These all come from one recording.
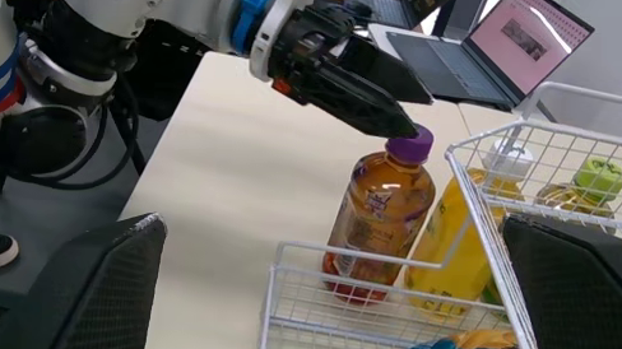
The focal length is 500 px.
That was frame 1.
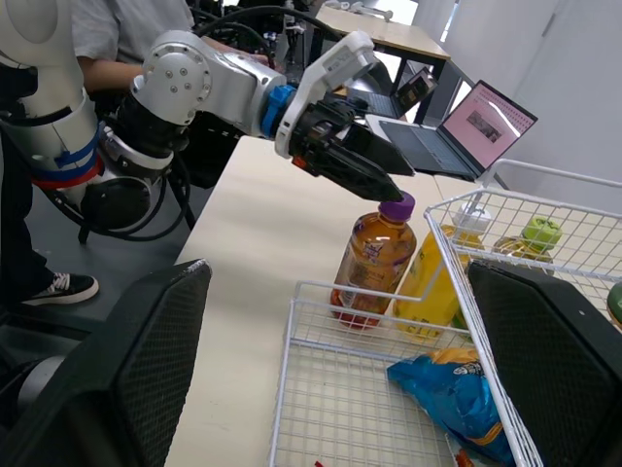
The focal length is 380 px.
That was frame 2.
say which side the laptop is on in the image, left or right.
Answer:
right
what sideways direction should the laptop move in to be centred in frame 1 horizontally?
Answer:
left
